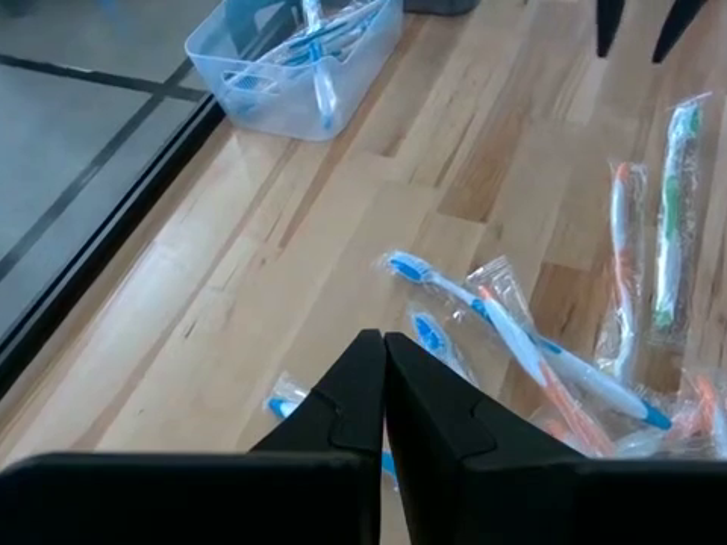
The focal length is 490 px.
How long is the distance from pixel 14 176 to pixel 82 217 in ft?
1.684

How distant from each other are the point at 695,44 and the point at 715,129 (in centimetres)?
10.5

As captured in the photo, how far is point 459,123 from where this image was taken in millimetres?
421

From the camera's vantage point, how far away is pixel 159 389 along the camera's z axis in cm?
32.5

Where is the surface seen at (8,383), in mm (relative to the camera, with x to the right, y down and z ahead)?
(-261, 82, 342)

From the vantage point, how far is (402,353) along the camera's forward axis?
94mm

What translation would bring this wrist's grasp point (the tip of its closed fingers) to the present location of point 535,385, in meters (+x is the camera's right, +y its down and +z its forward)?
(0.096, 0.046, 0.180)

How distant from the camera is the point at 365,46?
0.431 m

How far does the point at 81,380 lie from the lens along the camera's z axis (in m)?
0.338

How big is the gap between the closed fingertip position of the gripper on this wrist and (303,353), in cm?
22.1

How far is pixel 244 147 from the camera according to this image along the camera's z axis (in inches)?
17.65

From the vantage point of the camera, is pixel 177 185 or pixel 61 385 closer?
pixel 61 385

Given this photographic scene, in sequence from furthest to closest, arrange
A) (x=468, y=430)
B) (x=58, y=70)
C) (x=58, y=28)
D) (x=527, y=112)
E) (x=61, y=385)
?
(x=58, y=28) > (x=58, y=70) > (x=527, y=112) > (x=61, y=385) > (x=468, y=430)

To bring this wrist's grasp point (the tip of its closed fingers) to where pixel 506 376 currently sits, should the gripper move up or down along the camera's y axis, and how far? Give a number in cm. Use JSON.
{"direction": "down", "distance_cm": 4.2}

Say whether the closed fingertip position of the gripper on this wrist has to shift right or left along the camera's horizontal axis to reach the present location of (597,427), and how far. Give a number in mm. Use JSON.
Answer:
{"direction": "right", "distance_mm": 123}

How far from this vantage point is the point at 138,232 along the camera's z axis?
16.14 inches

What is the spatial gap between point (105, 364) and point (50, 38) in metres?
2.996

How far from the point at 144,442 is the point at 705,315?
0.353m

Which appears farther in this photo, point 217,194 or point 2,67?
point 2,67

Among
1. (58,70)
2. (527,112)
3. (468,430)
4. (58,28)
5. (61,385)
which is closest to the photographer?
(468,430)

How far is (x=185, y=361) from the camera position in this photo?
334 millimetres

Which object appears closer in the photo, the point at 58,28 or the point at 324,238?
the point at 324,238

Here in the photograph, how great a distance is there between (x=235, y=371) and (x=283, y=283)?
0.237 feet

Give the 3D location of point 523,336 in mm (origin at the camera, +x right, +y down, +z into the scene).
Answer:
(91, 37, 286)

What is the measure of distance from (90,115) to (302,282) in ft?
7.182

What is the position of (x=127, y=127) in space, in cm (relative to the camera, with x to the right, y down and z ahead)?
(-97.8, -60.1, 198.1)

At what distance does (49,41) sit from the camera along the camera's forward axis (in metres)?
2.538
